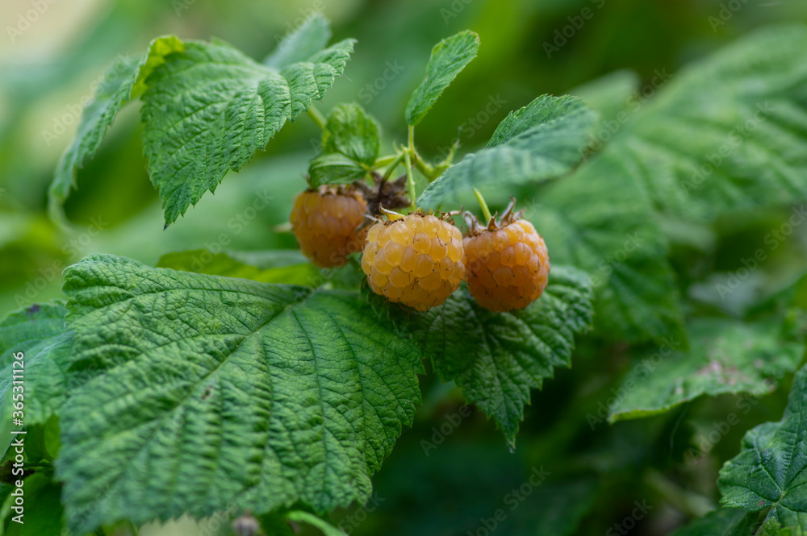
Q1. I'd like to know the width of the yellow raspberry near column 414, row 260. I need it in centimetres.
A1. Close to 1.8 centimetres.

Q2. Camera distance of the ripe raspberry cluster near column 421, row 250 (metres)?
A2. Around 0.169 metres.

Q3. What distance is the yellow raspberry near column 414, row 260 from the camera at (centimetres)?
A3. Maybe 16.8 centimetres.

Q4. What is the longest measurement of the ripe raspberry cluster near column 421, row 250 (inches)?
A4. Probably 1.9 inches.

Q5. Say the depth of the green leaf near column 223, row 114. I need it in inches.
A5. It's about 7.3 inches away.

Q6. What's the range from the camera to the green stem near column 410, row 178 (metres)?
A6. Approximately 0.177 metres.

